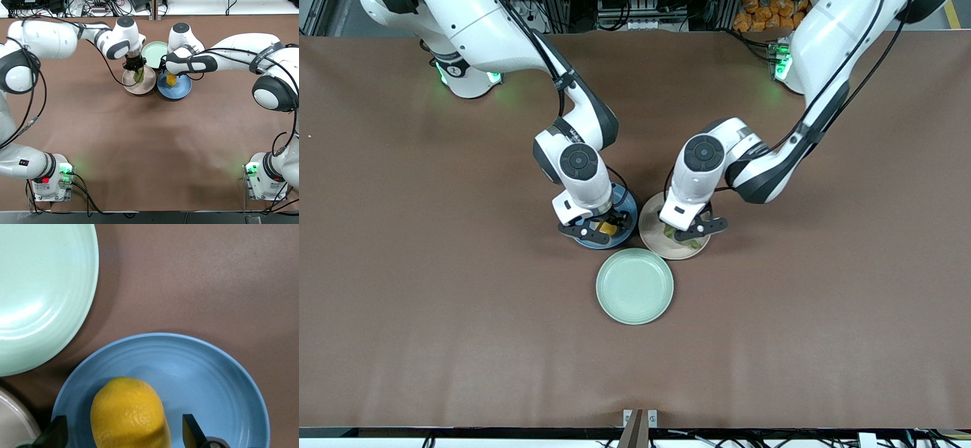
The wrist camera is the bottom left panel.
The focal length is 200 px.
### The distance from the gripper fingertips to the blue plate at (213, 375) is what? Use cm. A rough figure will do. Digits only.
9

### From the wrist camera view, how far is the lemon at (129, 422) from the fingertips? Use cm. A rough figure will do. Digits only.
3

